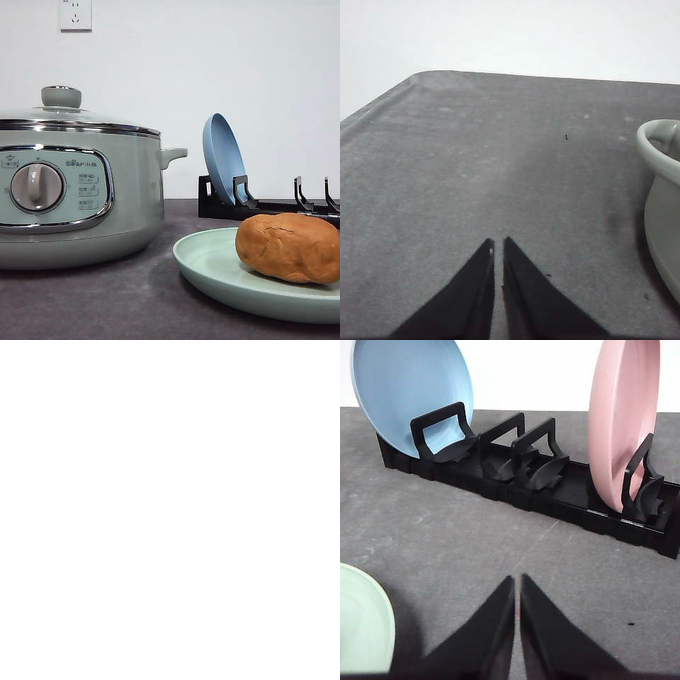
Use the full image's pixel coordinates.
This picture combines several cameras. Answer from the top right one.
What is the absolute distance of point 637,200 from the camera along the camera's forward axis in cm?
34.8

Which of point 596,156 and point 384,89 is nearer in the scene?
point 596,156

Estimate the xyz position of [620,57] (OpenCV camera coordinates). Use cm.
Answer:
(22.8, -23.3, 67.5)

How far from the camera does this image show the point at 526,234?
303 millimetres

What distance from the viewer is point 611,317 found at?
0.233 m

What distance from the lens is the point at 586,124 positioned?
1.683 ft

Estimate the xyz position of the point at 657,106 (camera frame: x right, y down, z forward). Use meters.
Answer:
(0.264, -0.113, 0.584)

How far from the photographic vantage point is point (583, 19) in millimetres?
647

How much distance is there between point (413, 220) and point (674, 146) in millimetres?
236

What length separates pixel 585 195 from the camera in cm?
35.6

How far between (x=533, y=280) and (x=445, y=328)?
31 millimetres

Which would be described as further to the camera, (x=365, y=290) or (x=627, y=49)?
(x=627, y=49)

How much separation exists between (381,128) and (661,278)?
42.0cm

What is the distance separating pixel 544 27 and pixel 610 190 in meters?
0.440

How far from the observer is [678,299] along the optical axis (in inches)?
8.91

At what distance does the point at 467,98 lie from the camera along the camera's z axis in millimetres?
615

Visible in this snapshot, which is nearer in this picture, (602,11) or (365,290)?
(365,290)
